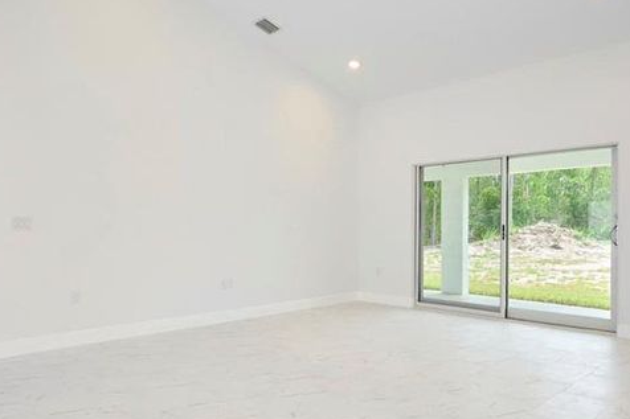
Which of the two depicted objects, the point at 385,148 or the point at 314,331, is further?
the point at 385,148

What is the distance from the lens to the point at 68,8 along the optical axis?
5006 mm

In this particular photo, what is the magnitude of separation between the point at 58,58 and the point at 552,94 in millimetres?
5391

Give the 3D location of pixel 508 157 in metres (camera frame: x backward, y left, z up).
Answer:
(-6.80, -2.42, 0.64)

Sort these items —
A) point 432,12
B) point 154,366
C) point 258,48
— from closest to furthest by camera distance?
point 154,366, point 432,12, point 258,48

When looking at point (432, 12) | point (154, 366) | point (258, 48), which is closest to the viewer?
point (154, 366)

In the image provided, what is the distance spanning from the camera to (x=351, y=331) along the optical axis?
5891 millimetres

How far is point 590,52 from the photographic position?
5998mm

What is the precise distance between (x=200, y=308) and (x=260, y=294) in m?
0.96

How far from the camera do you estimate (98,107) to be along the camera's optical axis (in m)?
5.21

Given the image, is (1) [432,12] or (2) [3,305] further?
(1) [432,12]

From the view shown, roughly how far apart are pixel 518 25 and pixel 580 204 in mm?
2185

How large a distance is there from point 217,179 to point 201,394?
3.16 m

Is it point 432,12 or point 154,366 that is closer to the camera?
point 154,366

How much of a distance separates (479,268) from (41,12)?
5.97 meters

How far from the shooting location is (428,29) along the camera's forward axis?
5.98 metres

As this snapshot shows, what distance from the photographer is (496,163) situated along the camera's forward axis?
274 inches

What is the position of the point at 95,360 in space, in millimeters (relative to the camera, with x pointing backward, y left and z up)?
(-4486, 1948, -1337)

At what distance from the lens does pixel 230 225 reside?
21.1 ft

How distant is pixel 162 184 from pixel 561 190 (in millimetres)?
4674

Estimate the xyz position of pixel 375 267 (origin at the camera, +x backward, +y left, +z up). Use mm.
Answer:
(-8067, -893, -899)

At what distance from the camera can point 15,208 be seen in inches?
183

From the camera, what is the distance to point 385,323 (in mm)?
6374
